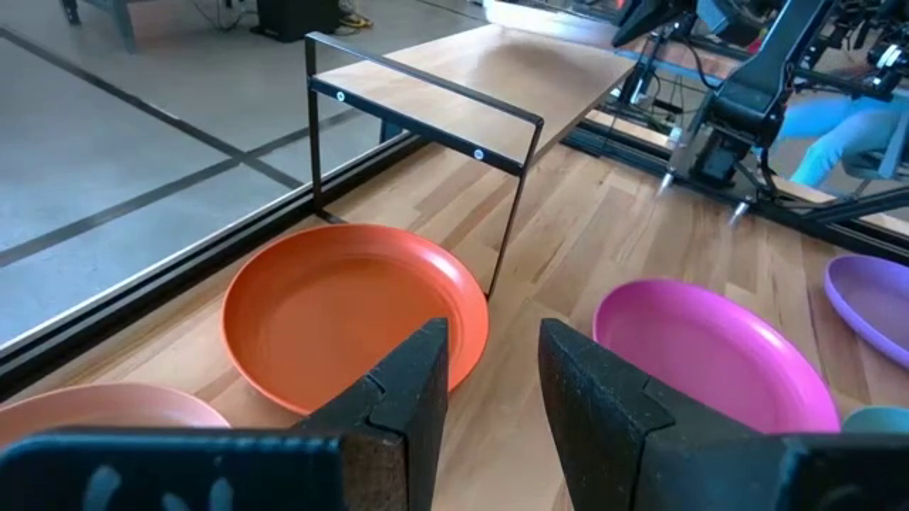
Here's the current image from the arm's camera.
Operator: Please tell me the depth of the orange-red plate at (345, 286) as seen from the camera. (Unit: millimetres)
Robot: 399 millimeters
Operator: right shift needed to reach the orange-red plate at (345, 286)? Yes or no?
Robot: no
